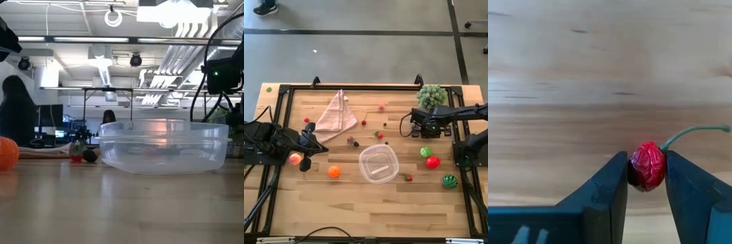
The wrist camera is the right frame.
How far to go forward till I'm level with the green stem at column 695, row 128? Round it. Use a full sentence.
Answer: Projected onto the approach axis, the distance from the fingertips to the green stem at column 695, row 128 comes to 1 cm.
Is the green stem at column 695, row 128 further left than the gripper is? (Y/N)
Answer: N
